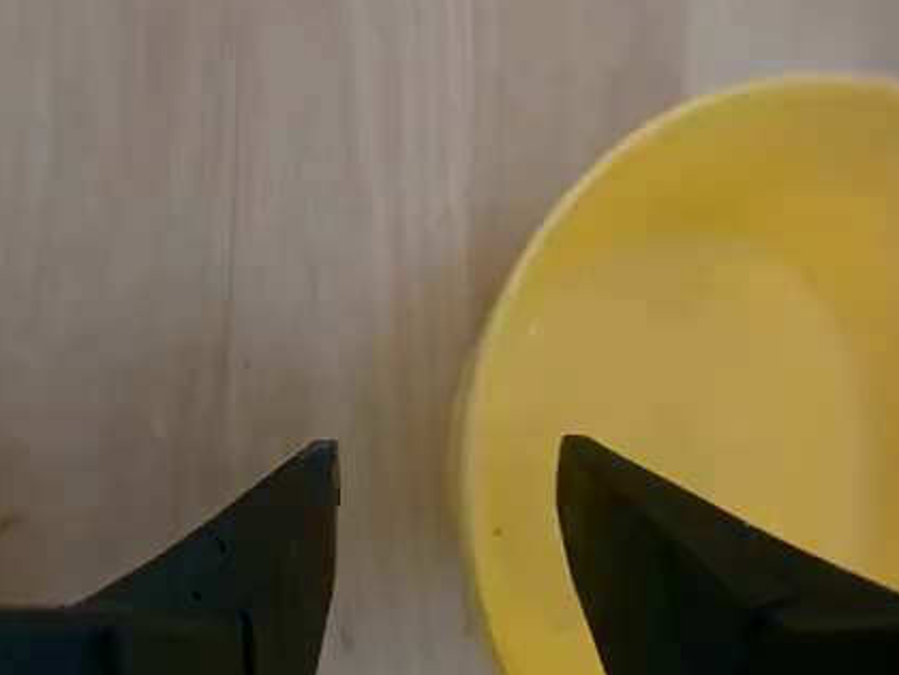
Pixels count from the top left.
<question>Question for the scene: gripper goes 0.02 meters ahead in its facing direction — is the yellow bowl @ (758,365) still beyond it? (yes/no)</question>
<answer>Yes.</answer>
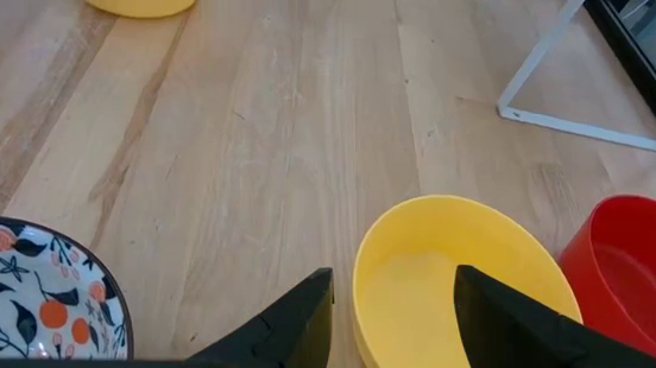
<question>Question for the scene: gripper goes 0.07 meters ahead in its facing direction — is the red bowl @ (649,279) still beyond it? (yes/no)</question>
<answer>Yes.</answer>
